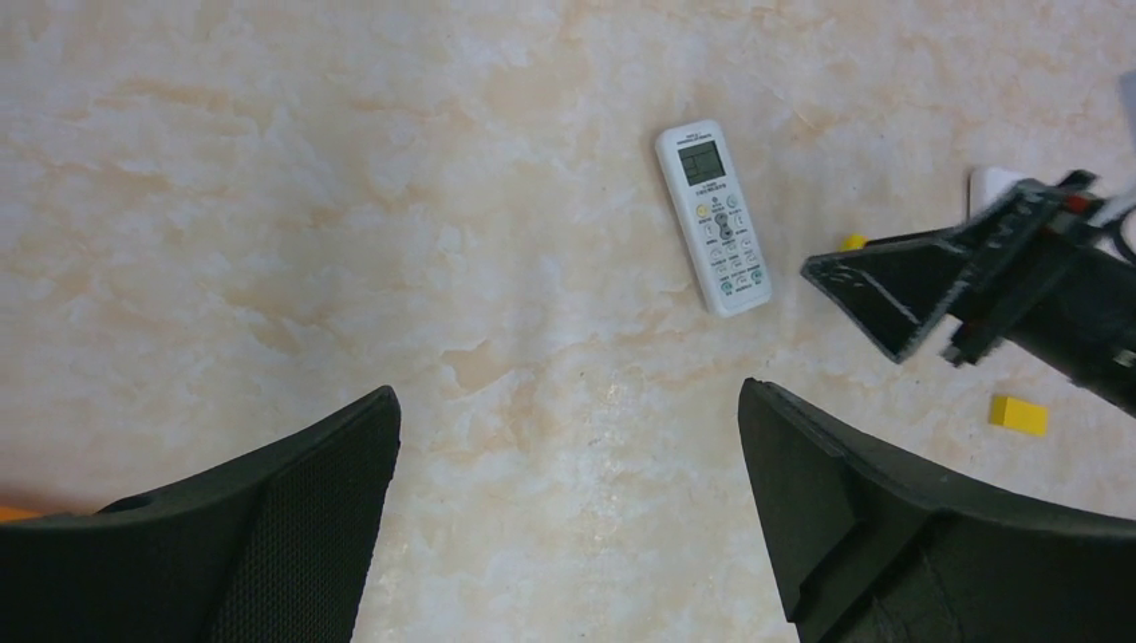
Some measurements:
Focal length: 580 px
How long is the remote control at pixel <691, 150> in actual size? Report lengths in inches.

~5.1 in

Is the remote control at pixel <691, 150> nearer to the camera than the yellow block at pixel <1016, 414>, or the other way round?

the remote control

